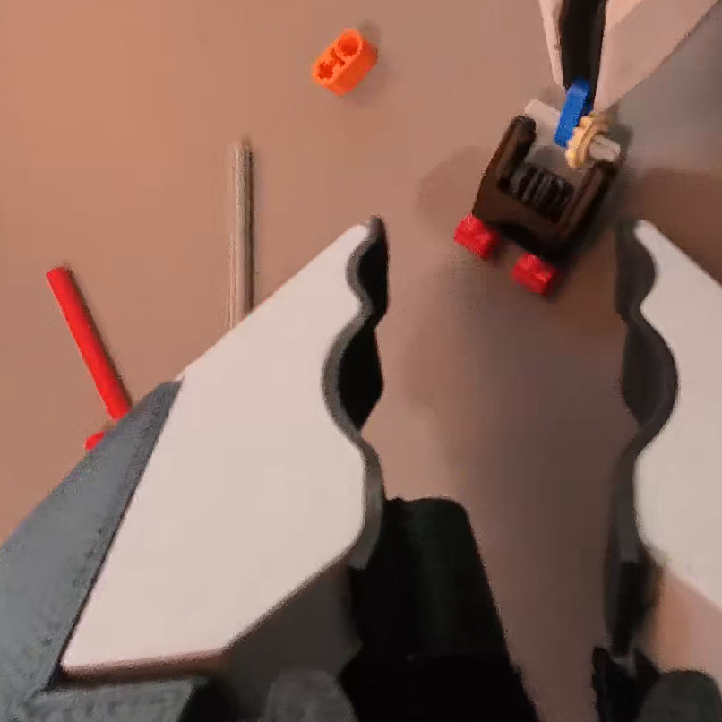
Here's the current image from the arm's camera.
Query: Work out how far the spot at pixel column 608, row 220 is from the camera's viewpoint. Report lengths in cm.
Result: 14.7
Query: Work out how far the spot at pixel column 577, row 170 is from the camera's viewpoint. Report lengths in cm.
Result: 14.7
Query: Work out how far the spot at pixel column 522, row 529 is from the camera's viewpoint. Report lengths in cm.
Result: 15.6
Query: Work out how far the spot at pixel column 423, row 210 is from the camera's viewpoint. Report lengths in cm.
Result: 16.9
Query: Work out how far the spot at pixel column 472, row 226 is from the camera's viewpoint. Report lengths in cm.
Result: 15.5
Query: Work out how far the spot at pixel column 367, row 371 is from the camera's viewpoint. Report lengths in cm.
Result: 11.0
